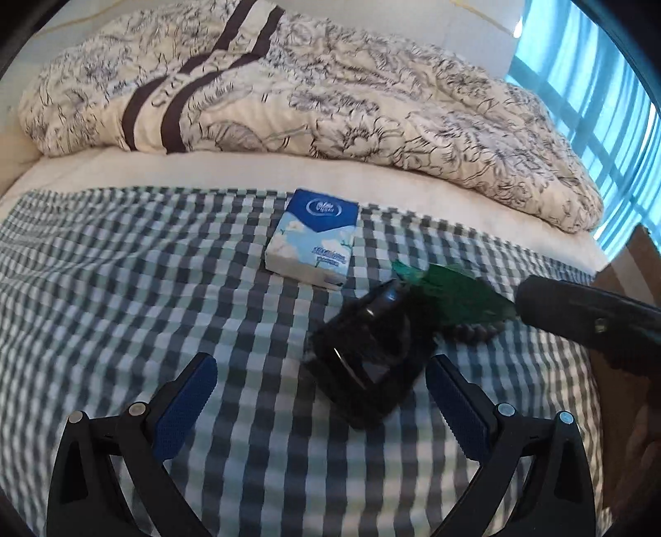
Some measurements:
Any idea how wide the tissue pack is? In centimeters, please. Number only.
5.2
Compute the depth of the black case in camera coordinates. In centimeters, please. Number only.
10.1
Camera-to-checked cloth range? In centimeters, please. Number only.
13.8
